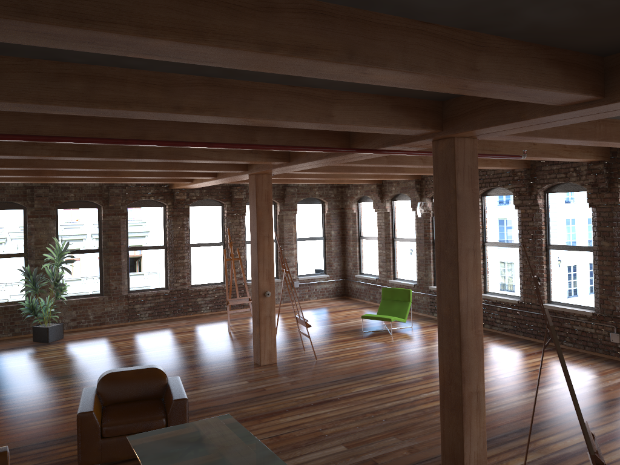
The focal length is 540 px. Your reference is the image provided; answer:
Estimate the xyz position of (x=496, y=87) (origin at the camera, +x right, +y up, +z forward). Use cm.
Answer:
(106, 68, 304)

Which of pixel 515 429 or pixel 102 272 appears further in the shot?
pixel 102 272

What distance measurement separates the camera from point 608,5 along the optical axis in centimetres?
255

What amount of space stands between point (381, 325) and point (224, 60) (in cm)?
974

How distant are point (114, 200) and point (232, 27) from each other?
418 inches

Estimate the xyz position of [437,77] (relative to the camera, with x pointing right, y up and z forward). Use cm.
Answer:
(66, 67, 278)

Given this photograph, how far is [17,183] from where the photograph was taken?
36.7 ft

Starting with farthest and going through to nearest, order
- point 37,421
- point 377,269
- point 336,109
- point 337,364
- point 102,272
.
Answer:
point 377,269, point 102,272, point 337,364, point 37,421, point 336,109

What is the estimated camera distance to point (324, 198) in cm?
1484

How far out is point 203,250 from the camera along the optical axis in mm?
13324

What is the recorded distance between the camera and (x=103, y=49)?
7.11 ft

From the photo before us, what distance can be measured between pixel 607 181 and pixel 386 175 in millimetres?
4500

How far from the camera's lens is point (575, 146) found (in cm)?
797

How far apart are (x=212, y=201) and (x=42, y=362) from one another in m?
5.56

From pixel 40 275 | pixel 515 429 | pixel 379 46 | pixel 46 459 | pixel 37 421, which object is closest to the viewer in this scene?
pixel 379 46

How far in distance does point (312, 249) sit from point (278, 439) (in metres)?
9.15

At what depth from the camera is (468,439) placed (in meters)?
4.79

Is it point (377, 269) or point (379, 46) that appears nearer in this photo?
point (379, 46)

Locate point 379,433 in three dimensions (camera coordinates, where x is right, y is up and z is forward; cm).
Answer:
(76, -247, 587)

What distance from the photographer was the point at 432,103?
15.3 ft

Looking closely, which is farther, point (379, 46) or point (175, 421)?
point (175, 421)

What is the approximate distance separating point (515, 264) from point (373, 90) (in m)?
7.22

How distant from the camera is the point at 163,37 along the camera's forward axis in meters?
2.05
